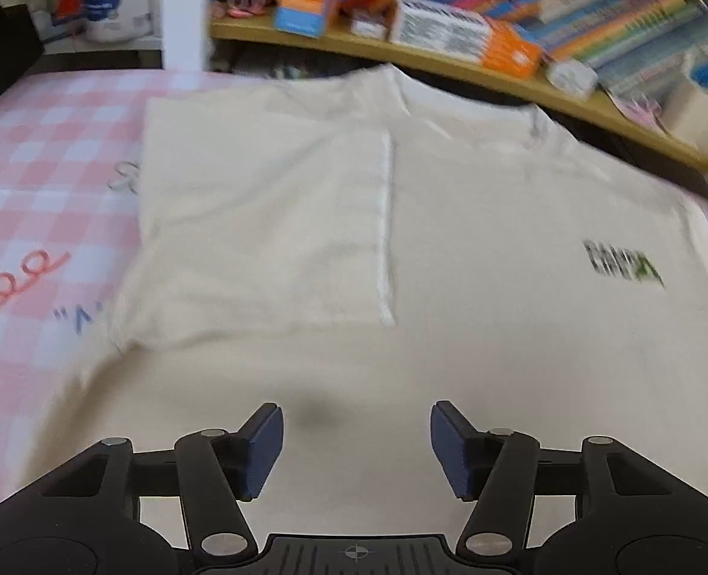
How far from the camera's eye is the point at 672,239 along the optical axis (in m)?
0.343

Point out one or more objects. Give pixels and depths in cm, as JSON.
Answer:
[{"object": "chest", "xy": [499, 239], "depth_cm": 29.1}]

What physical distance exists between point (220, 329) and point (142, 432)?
63 millimetres

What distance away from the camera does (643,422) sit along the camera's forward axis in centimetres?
22.3

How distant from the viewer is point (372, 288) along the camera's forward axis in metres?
0.247

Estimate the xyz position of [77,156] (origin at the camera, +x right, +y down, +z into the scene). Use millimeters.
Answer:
(-197, -96, 275)

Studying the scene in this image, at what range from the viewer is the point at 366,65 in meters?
0.421

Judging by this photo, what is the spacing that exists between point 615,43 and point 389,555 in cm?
54.8

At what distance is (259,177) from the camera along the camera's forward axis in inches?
11.24

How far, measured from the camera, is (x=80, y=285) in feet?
0.699

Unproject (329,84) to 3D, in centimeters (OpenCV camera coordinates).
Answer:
(-2.2, -17.5, 36.6)

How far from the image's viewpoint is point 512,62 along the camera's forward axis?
1.270ft

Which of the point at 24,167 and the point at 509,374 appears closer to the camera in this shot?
the point at 509,374

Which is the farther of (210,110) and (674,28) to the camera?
(674,28)

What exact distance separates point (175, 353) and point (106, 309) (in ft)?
0.128

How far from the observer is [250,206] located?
266 millimetres

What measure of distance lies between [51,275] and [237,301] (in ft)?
0.363

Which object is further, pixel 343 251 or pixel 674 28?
pixel 674 28
